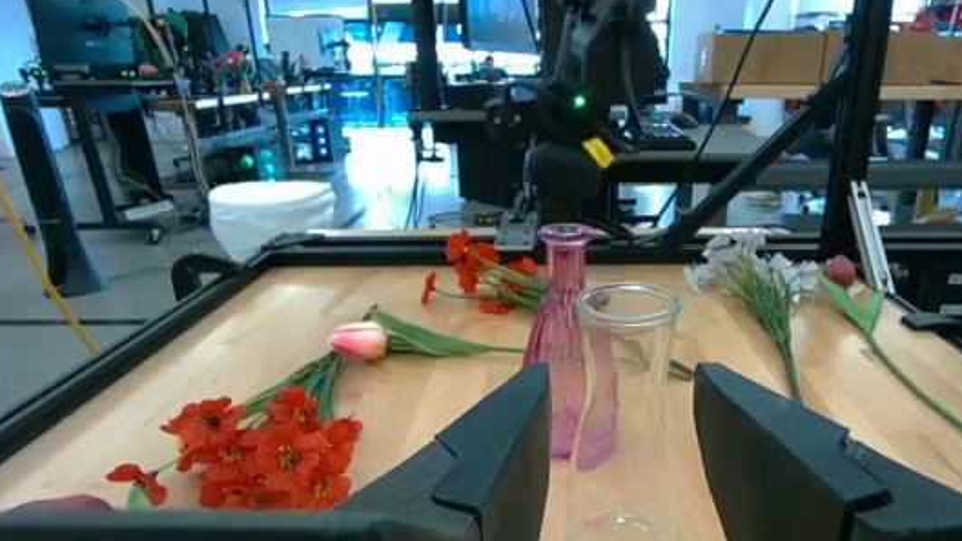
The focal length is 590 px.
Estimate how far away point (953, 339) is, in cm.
55.7
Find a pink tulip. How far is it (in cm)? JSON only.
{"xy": [358, 337], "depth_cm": 49.4}
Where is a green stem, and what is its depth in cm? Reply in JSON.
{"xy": [937, 407], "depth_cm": 43.7}
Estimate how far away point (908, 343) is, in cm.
54.9
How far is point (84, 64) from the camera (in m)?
3.54
